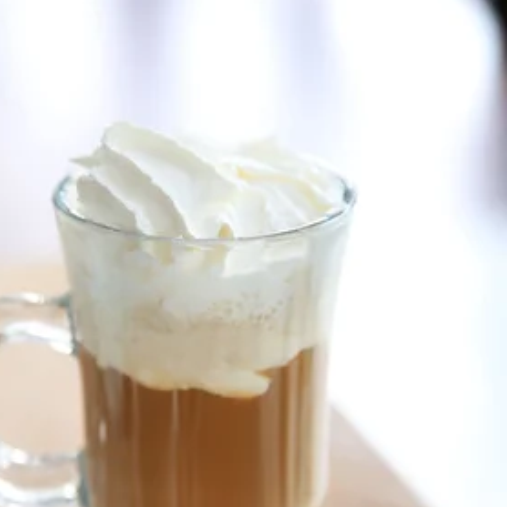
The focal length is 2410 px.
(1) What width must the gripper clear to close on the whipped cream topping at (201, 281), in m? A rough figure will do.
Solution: 0.07 m
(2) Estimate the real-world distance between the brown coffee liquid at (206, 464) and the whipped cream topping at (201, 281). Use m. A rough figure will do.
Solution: 0.05 m
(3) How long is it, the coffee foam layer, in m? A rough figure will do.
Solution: 0.06 m
